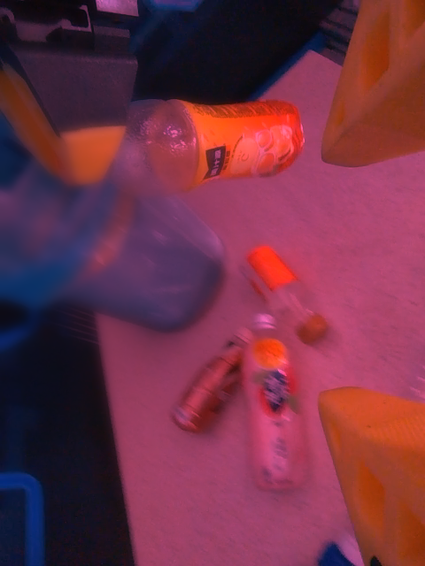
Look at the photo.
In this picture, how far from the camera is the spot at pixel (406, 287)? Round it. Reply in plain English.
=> 42 cm, roughly.
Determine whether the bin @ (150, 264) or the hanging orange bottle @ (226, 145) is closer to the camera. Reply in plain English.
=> The hanging orange bottle is the nearer one.
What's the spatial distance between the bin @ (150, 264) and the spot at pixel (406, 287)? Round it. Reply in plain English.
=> Just about 32 cm.
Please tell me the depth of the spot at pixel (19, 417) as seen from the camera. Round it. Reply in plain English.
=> Depth: 50 cm.
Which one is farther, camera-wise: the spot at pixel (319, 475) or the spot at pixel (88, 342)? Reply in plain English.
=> That's the spot at pixel (88, 342).
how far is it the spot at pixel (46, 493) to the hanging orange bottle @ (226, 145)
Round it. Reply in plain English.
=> The distance is about 50 cm.
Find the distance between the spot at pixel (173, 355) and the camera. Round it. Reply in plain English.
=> Roughly 60 cm from the viewpoint.
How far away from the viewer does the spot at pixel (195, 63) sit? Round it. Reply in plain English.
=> 68 cm or so.
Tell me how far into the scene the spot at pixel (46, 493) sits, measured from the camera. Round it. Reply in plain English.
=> The spot at pixel (46, 493) sits about 46 cm away.
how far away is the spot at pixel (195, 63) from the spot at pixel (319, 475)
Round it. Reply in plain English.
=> Roughly 73 cm in a straight line.
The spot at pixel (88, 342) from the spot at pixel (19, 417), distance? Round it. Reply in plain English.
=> It comes to 23 cm.
